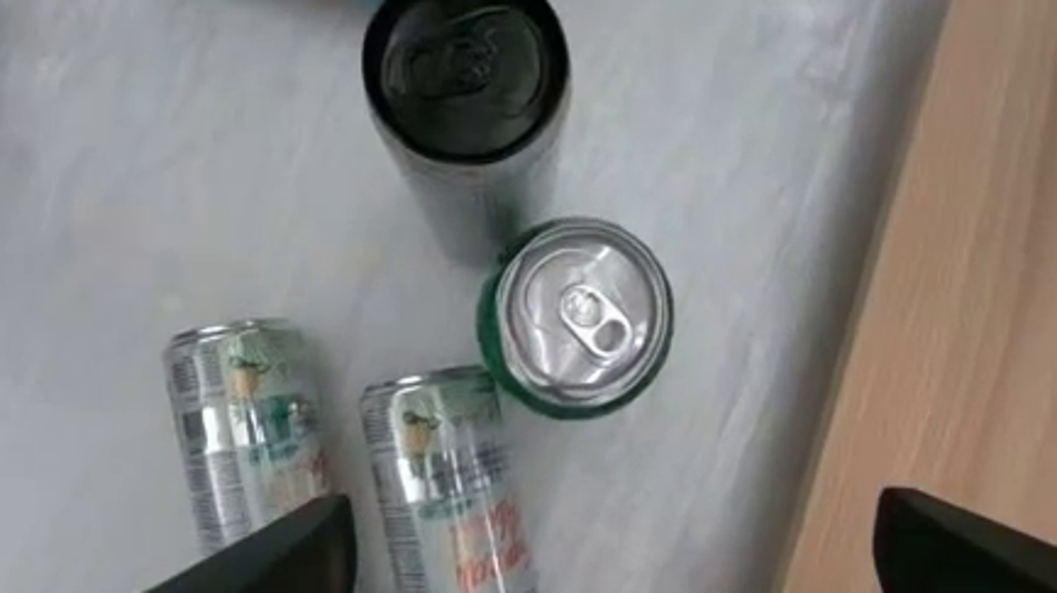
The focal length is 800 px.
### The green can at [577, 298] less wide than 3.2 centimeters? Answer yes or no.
no

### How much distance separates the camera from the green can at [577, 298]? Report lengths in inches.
Roughly 9.4 inches from the viewpoint.

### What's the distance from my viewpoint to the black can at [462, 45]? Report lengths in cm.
The camera is 20.7 centimeters from the black can at [462, 45].

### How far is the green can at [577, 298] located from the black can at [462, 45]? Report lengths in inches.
About 3.0 inches apart.

